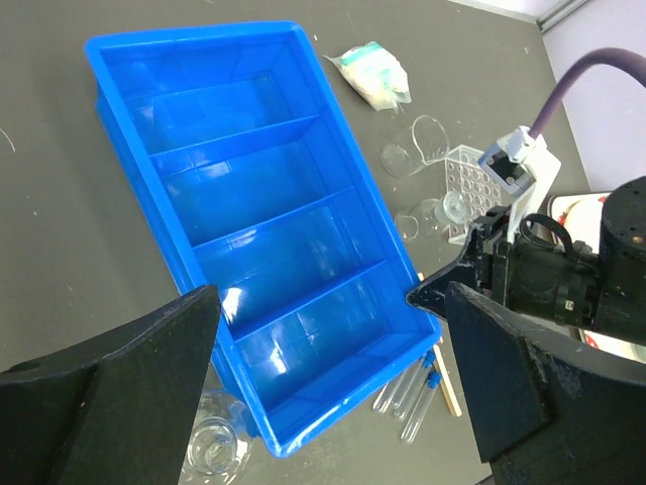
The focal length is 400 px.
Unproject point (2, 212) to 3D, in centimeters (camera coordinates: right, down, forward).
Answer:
(-26.2, -2.4, 31.3)

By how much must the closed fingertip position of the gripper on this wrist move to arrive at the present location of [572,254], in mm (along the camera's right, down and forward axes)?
(173, -11, 129)

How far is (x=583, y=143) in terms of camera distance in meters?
0.810

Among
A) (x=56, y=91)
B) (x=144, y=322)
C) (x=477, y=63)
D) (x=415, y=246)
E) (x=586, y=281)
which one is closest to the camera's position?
(x=144, y=322)

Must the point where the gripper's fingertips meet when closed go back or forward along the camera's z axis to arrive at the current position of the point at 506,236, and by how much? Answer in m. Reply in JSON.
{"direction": "forward", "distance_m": 0.145}

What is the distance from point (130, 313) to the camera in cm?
34.0

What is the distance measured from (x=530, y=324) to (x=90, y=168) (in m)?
0.375

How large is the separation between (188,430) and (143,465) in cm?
2.7

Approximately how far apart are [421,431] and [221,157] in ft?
1.231

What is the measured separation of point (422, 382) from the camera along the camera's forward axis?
464 millimetres

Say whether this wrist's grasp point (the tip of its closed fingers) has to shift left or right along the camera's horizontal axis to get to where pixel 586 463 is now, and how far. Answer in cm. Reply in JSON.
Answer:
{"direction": "right", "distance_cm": 4.4}

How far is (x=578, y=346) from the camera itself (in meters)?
0.087

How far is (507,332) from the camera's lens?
0.096 m

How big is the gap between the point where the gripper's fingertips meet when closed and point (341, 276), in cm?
28.2

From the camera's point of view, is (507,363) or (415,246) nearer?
(507,363)

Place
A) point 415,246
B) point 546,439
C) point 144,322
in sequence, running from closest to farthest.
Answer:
point 546,439 < point 144,322 < point 415,246

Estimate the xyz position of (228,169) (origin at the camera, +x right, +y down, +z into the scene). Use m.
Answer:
(-0.103, -0.076, 0.406)

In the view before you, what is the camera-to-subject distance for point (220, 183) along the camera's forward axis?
39.9 cm

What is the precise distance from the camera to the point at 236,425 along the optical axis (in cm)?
32.6

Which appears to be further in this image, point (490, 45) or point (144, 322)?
point (490, 45)

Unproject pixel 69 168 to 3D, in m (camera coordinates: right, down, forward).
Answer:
(-0.227, -0.066, 0.342)

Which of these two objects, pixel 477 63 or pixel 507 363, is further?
pixel 477 63

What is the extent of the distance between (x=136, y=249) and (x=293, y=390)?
20.0 cm

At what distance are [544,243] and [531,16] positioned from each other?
2.397ft

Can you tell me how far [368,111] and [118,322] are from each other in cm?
38.5

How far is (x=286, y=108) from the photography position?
0.452m

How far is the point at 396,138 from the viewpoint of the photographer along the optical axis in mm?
507
